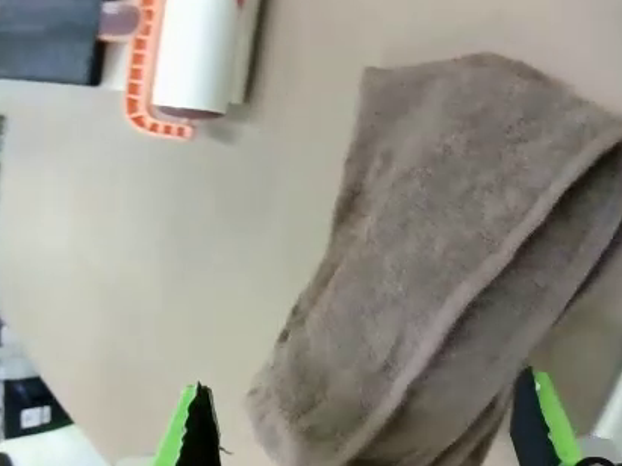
(1) Where along the depth axis is the towel seen at (474,260), counting from the camera?
Solution: roughly 19 cm
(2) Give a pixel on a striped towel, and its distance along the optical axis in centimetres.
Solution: I don't see a striped towel.
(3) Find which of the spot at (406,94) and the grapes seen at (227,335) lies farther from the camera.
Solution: I can't see the grapes here.
